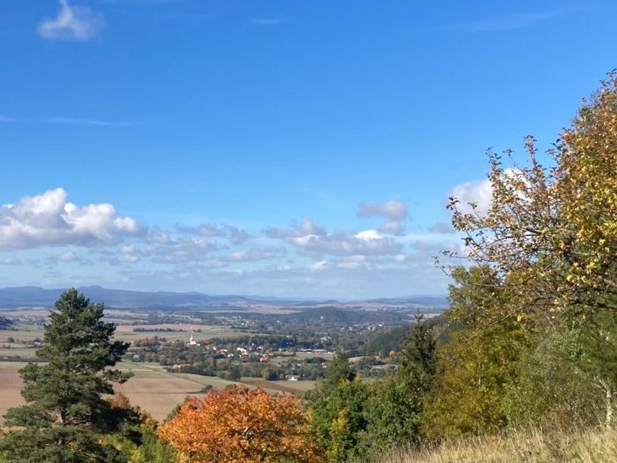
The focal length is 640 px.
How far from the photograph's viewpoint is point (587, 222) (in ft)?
42.2

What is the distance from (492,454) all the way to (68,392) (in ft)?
97.8

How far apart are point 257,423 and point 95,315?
1169 cm

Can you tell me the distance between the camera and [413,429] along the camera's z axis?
51.4m

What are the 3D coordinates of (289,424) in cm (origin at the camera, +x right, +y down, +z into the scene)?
(-141, 1205, 4093)

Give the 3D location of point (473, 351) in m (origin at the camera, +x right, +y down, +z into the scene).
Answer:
(9.09, 6.84, 39.32)

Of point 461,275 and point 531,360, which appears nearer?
point 461,275

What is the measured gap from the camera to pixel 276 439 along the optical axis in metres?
39.3

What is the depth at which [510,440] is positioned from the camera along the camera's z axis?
44.5 ft

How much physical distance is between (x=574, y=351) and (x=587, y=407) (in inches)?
122

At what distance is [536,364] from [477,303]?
16.0m

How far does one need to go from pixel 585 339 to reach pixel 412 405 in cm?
3362

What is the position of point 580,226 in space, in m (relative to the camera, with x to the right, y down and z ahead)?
(4.86, -0.10, 12.91)

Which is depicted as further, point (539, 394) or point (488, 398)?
point (488, 398)

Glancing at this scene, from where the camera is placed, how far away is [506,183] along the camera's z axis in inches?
580

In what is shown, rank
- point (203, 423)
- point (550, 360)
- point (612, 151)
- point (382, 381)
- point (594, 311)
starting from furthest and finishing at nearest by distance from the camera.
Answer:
point (382, 381) > point (203, 423) > point (550, 360) > point (594, 311) > point (612, 151)

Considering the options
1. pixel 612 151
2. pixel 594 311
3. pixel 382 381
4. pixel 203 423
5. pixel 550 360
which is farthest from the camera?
pixel 382 381

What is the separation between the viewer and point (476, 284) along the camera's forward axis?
1522 cm

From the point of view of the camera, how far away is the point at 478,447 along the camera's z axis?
1387 cm

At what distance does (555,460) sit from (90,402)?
3218 cm

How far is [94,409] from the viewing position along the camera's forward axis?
36.5m

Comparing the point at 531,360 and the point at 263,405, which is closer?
the point at 531,360

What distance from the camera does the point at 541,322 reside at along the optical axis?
2249 cm
